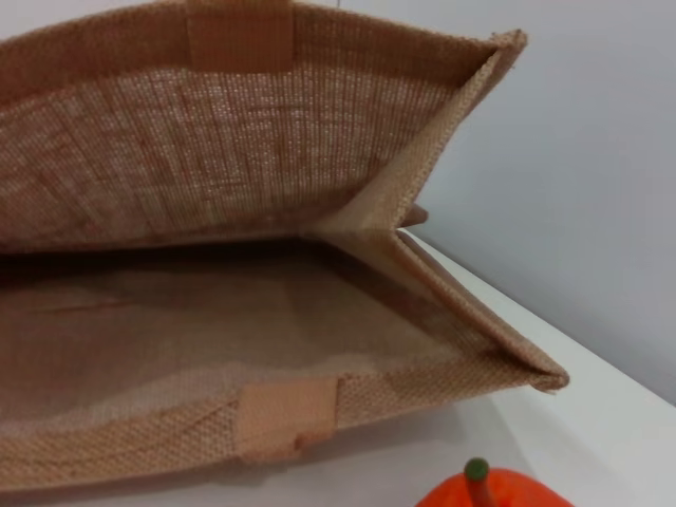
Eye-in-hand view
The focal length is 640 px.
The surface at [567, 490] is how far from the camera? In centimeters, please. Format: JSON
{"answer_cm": 27.6}
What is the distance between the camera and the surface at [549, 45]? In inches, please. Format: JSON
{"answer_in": 15.1}
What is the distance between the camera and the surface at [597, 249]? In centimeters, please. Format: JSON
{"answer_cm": 38.1}
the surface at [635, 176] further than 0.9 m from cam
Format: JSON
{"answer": false}
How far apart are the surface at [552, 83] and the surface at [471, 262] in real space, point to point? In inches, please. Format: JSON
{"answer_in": 5.8}
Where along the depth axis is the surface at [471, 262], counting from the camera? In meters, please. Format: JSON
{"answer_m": 0.481}
